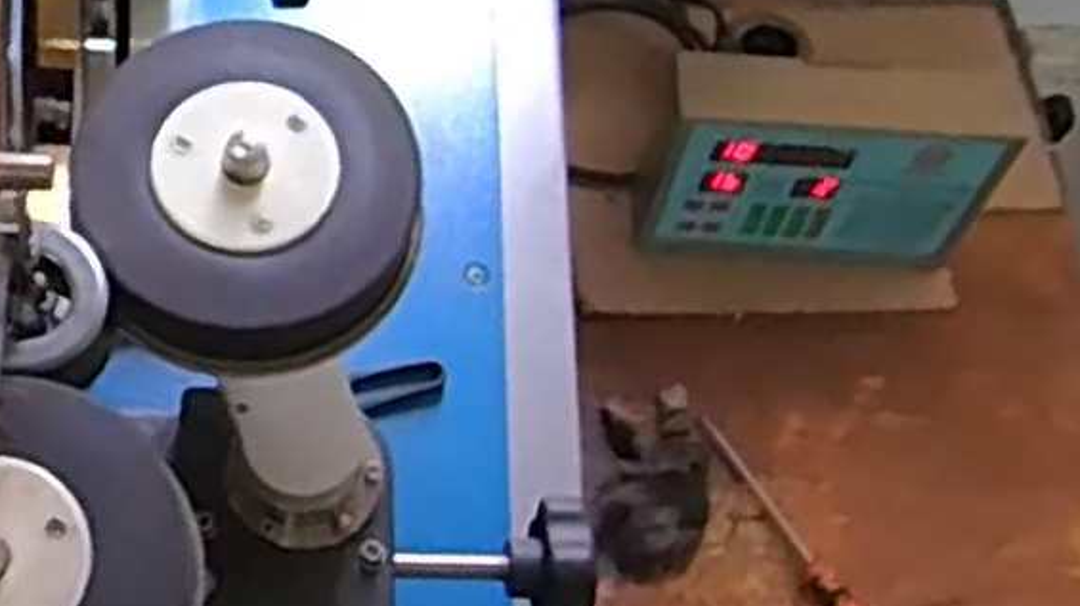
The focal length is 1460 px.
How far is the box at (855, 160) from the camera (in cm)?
101.8
